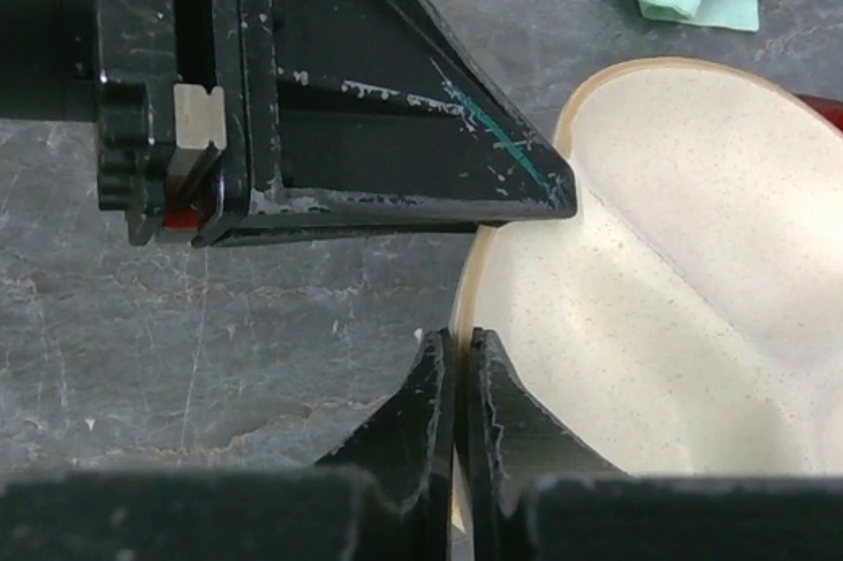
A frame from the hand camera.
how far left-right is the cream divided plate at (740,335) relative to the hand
3.1 inches right or so.
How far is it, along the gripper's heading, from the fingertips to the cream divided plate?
1.1 inches along the approach axis.
